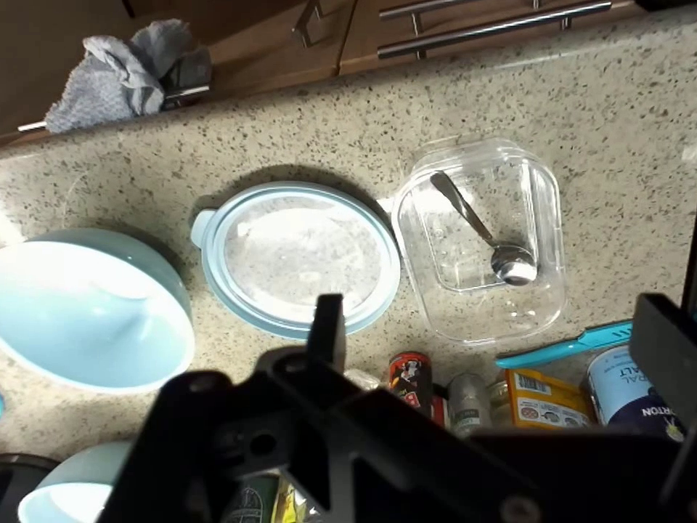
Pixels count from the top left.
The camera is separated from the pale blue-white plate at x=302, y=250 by 50.8 cm.
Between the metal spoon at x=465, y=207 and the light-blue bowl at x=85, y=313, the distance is 38.3 cm.
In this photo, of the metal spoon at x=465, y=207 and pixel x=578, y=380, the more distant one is pixel x=578, y=380.
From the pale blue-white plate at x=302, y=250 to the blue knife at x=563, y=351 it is 30.5 cm.
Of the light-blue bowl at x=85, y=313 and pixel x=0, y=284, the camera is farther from the light-blue bowl at x=85, y=313.
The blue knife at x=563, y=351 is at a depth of 56.6 cm.
